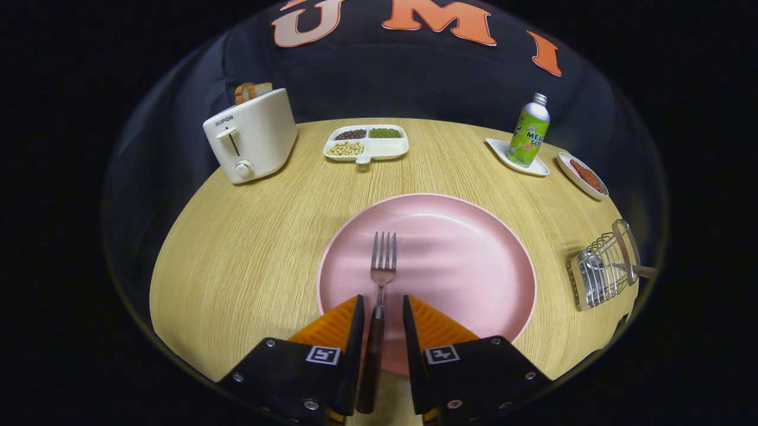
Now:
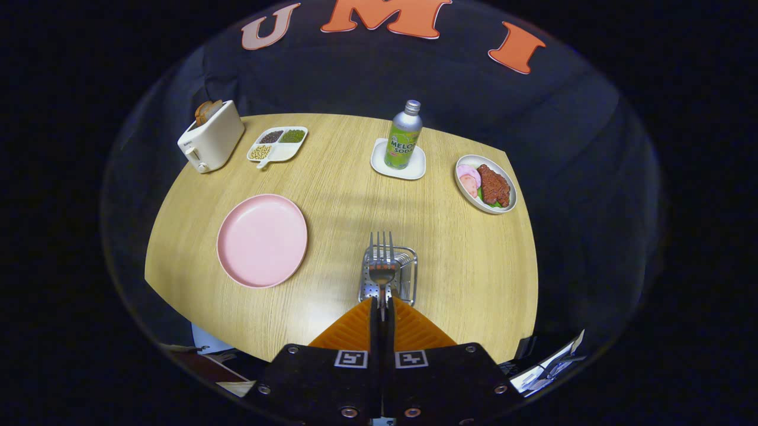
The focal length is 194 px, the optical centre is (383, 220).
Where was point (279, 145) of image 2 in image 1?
[372, 141]
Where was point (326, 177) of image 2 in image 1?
[468, 175]
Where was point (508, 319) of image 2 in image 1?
out of view
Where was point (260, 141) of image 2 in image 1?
[336, 139]
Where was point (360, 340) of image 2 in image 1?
on the gripper
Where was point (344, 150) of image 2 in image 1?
[461, 149]
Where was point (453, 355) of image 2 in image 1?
on the gripper
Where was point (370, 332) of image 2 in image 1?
on the gripper
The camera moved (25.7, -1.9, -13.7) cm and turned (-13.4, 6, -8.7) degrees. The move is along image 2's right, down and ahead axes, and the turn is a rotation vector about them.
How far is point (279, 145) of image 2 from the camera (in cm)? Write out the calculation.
In image 1: (372, 141)
Lens distortion: too large to triangulate
Depth by eye ≈ 42.3 cm
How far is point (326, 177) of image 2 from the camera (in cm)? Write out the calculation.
In image 1: (468, 175)
Lens distortion: too large to triangulate
Depth by eye ≈ 41.9 cm
